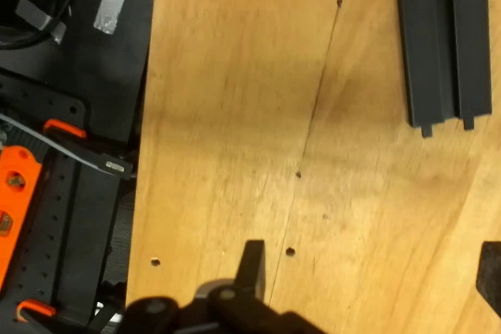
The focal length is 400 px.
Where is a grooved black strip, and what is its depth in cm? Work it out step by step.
Pixel: (422, 71)
Edge pixels: (404, 69), (490, 66)
Span in the image = √((490 − 404)² + (69 − 66)²) = 86 px
Real span ≈ 6.8 cm
Depth = focal length × real span / span in the image = 400 × 6.8 / 86 = 31.6 cm
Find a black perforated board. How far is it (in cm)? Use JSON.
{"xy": [45, 228], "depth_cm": 46.3}
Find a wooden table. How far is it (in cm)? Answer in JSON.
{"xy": [220, 136], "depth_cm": 35.1}
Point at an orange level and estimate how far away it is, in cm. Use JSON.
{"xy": [7, 196], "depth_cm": 42.7}
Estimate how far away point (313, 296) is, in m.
0.399
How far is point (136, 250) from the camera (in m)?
0.386
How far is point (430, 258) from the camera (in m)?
0.384
